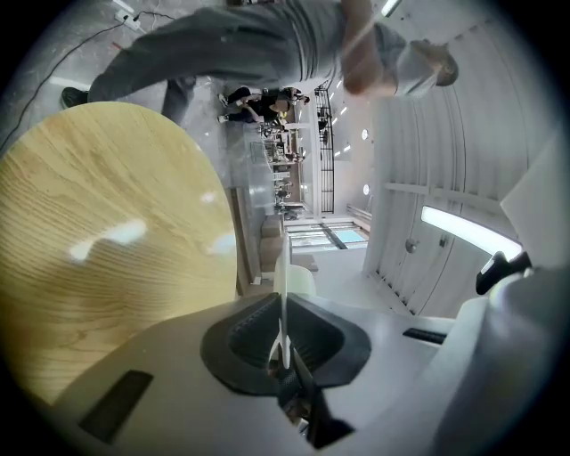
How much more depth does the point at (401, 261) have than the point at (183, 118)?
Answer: 3.0 ft
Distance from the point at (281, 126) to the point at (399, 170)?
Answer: 9.6 ft
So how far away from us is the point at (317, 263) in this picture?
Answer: 10.3 ft
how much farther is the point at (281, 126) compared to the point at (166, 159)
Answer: 9.4 ft
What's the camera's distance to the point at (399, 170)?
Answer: 5.5 ft
